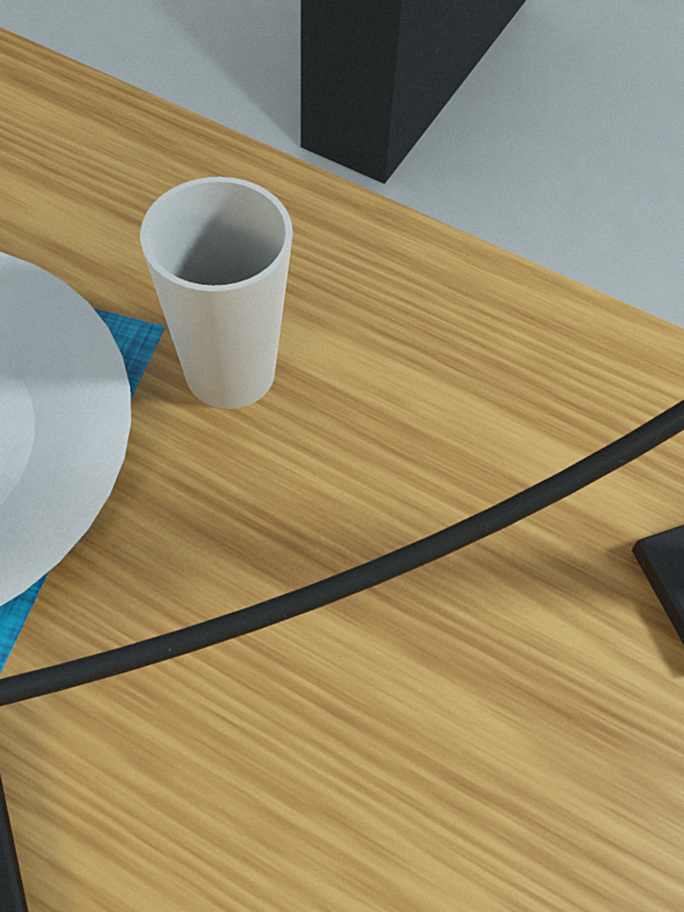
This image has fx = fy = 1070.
Which of point (677, 815) or point (272, 91) is the shorter distance from the camera?
point (677, 815)
I need to know which is nearer the camera, point (250, 198) or point (47, 274).
point (250, 198)
Checking: how far is the cup at (216, 252) from point (124, 435) in centimetres?
9.9
the depth at the cup at (216, 252) in centimetres?
51.5
Need depth of point (277, 240) from the camera. (Unit: centimetres)
48.7
Find the depth of point (46, 321). (Unit: centimetres)
55.2
Guess how far point (124, 435) is from the lens. (Unit: centimetres)
51.2
